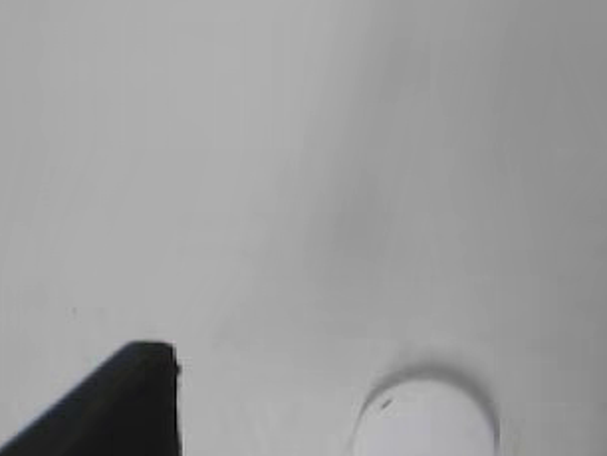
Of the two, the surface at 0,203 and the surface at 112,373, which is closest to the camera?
the surface at 112,373
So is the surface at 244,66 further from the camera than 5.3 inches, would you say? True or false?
true
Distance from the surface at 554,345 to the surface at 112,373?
~6.7 inches
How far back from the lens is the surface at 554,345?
~10.1 inches
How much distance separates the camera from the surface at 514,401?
~10.1 inches
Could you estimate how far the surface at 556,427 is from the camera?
~10.0 inches
